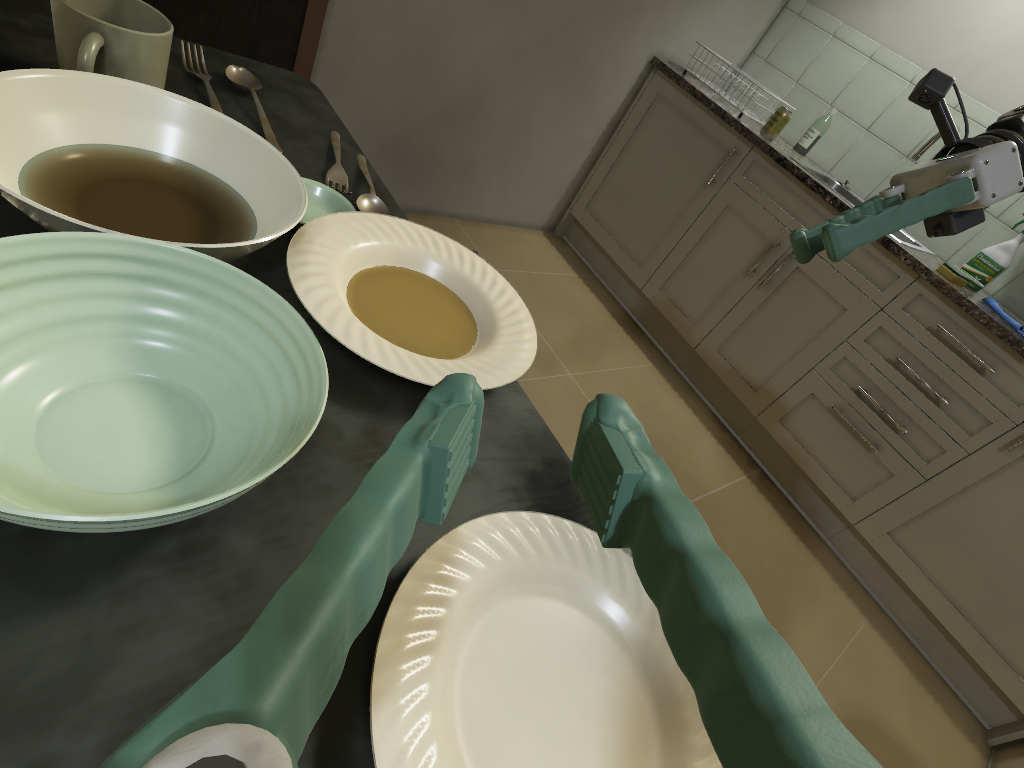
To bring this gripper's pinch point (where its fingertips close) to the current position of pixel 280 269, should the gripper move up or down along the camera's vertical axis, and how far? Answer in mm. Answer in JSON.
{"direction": "up", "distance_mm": 122}

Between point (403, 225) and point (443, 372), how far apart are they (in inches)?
8.78

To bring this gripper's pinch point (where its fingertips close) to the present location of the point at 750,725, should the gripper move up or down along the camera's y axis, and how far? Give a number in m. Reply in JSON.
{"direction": "down", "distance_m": 0.039}

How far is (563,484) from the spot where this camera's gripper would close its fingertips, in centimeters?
32.2

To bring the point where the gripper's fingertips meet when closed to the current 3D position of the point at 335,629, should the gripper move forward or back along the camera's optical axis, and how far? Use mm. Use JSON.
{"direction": "back", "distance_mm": 87}

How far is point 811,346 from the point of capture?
1980 millimetres

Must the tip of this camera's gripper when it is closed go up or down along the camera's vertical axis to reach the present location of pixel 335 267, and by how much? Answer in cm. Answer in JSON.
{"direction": "up", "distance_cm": 12.4}

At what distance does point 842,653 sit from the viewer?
1674mm

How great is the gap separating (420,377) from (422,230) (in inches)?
9.42

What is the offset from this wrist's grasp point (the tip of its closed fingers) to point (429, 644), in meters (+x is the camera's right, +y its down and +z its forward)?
(-0.053, 0.136, 0.138)

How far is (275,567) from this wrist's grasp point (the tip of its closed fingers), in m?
0.23

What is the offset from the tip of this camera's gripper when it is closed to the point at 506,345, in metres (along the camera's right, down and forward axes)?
(-0.011, -0.054, 0.365)

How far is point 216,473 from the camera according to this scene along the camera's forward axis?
1.080 feet

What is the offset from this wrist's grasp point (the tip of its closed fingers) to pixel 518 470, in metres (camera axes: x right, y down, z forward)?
(0.000, 0.060, 0.296)

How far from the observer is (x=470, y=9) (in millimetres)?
1773

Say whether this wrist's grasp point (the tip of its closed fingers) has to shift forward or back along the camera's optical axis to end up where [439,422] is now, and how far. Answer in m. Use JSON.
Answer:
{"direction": "back", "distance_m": 0.030}

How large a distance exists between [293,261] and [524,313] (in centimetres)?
24.0

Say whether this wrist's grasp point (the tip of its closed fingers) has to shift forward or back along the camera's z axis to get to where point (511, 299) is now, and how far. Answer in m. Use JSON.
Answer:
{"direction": "forward", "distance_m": 0.426}

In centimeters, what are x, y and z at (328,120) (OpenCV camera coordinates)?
(-25.9, -37.3, 76.5)

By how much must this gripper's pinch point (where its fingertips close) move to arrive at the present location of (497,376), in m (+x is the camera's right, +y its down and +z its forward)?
(-0.019, -0.022, 0.318)
